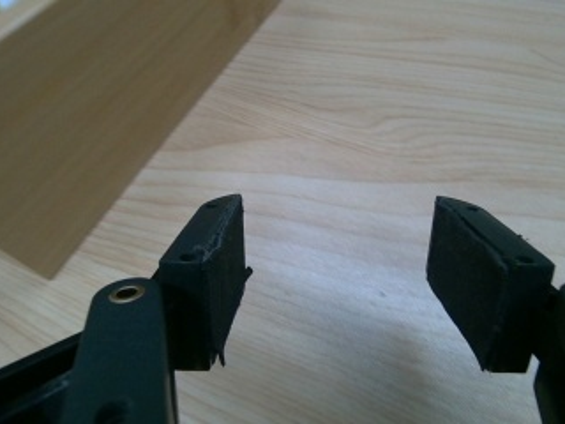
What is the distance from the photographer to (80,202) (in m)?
0.156

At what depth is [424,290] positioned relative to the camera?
13.0cm

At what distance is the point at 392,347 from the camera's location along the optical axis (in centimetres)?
12.1

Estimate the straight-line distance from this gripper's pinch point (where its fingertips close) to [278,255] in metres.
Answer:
0.040

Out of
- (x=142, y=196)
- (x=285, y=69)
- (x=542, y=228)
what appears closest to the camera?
(x=542, y=228)

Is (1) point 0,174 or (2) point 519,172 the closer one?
(1) point 0,174

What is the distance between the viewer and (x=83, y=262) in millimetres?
157

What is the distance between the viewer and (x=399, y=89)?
0.189m

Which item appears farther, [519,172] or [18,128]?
[519,172]

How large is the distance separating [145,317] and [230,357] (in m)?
0.073

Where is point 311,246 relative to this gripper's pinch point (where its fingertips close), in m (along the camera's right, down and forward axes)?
(-0.005, 0.007, 0.035)

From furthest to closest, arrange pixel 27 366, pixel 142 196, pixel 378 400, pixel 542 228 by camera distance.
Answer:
pixel 142 196 → pixel 542 228 → pixel 378 400 → pixel 27 366

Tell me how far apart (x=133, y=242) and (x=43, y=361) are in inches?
3.82

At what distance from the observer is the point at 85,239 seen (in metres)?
0.163

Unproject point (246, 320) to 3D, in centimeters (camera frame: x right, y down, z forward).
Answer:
(-1.2, 3.8, 13.4)

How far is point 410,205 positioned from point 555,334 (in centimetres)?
8.9

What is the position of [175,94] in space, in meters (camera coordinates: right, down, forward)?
(-0.051, -0.056, 0.187)

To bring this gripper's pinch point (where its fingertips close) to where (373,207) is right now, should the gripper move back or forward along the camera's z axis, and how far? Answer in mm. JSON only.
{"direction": "forward", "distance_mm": 40}

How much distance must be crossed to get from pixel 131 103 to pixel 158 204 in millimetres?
43

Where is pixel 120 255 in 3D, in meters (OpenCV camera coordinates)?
(-0.064, 0.017, 0.156)

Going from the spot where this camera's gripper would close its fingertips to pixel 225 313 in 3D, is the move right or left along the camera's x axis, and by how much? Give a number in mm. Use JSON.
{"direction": "left", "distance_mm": 28}

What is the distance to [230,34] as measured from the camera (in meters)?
0.212

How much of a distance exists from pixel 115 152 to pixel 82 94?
28 mm

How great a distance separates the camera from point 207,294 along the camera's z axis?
7.1cm

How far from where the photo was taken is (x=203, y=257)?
0.072 m

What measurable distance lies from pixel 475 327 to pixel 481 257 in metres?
0.015

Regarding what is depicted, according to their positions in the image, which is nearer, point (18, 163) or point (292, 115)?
point (18, 163)
